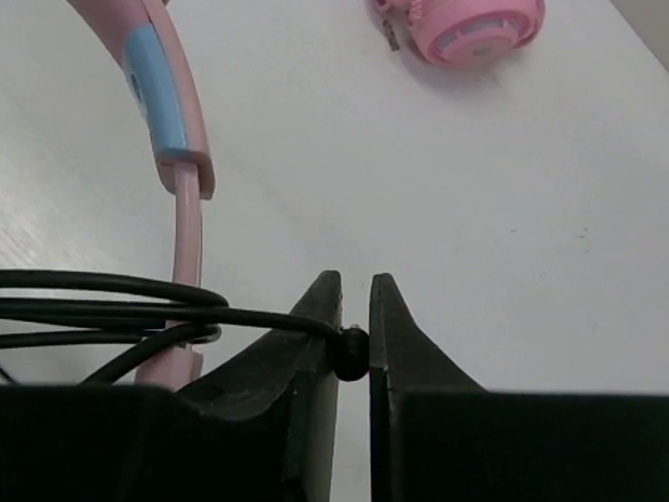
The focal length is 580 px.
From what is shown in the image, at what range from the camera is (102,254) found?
0.37 m

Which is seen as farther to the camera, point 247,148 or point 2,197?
point 247,148

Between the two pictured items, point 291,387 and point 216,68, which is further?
point 216,68

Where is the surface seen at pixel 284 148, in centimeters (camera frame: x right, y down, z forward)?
(-3.7, -7.7, 43.6)

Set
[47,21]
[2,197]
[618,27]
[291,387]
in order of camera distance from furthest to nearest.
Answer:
[618,27]
[47,21]
[2,197]
[291,387]

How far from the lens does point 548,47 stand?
58.4cm

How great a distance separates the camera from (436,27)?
448 millimetres

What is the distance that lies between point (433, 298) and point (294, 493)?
400 millimetres

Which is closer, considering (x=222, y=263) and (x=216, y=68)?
(x=222, y=263)

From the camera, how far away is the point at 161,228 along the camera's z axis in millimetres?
388

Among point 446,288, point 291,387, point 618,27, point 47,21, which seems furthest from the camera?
point 618,27

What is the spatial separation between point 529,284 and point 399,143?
16.7cm

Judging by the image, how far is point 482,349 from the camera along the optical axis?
1.517ft

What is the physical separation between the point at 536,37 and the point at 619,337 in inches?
12.41

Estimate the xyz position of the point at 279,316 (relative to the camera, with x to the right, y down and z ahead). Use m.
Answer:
(-0.010, 0.012, 0.107)

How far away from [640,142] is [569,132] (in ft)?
0.35

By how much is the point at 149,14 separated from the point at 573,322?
49.1 cm

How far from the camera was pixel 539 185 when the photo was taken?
531 mm

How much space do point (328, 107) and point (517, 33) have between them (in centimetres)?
17.2

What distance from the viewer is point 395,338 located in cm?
9.8

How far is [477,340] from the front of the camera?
46.3 cm

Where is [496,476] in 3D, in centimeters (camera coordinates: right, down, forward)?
(0.9, 1.2, 3.1)

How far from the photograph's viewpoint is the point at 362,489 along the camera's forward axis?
0.06 m
